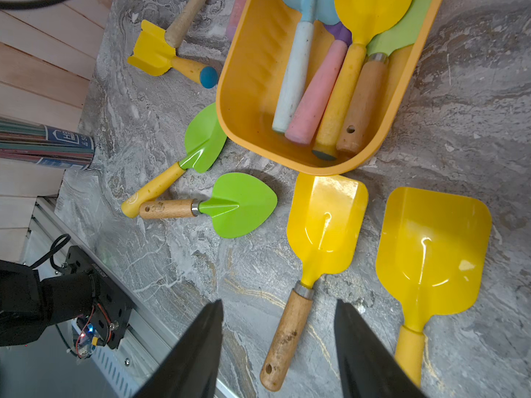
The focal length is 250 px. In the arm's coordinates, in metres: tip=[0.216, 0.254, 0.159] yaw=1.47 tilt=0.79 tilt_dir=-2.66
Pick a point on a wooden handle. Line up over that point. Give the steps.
Wooden handle: at (366, 95)
Going straight down, the gripper lands at: (360, 262)
Error right in the picture: about 0.018 m
Error up in the picture: about 0.133 m
Picture right, in the arm's axes = (cos(yaw), sin(yaw)) = (cos(1.47), sin(1.47)) = (0.101, 0.995)
Picture up, in the arm's axes = (-sin(yaw), cos(yaw)) = (-0.995, 0.101)
Move = error right * picture right + error up * picture up = 0.018 * (0.101, 0.995) + 0.133 * (-0.995, 0.101) = (-0.131, 0.031) m
New position = tip + move = (0.216, 0.254) + (-0.131, 0.031) = (0.085, 0.285) m
Length of the move = sqrt((-0.131)^2 + 0.031^2) = 0.135 m
Already lined up (within 0.02 m)? 0.135 >= 0.02, so no
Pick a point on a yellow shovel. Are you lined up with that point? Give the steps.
Yellow shovel: at (436, 226)
Going straight down, the gripper lands at: (360, 262)
Error right in the picture: about 0.062 m
Error up in the picture: about 0.031 m
Picture right, in the arm's axes = (cos(yaw), sin(yaw)) = (cos(1.47), sin(1.47)) = (0.101, 0.995)
Picture up, in the arm's axes = (-sin(yaw), cos(yaw)) = (-0.995, 0.101)
Move = error right * picture right + error up * picture up = 0.062 * (0.101, 0.995) + 0.031 * (-0.995, 0.101) = (-0.025, 0.065) m
New position = tip + move = (0.216, 0.254) + (-0.025, 0.065) = (0.191, 0.319) m
Length of the move = sqrt((-0.025)^2 + 0.065^2) = 0.070 m
Lined up (within 0.02 m)? 0.070 >= 0.02, so no
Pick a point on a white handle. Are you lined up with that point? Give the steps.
White handle: at (295, 73)
Going straight down, the gripper lands at: (360, 262)
Error right in the picture: about -0.046 m
Error up in the picture: about 0.167 m
Picture right, in the arm's axes = (cos(yaw), sin(yaw)) = (cos(1.47), sin(1.47)) = (0.101, 0.995)
Picture up, in the arm's axes = (-sin(yaw), cos(yaw)) = (-0.995, 0.101)
Move = error right * picture right + error up * picture up = -0.046 * (0.101, 0.995) + 0.167 * (-0.995, 0.101) = (-0.171, -0.029) m
New position = tip + move = (0.216, 0.254) + (-0.171, -0.029) = (0.045, 0.225) m
Length of the move = sqrt((-0.171)^2 + (-0.029)^2) = 0.173 m
Lined up (within 0.02 m)? 0.173 >= 0.02, so no
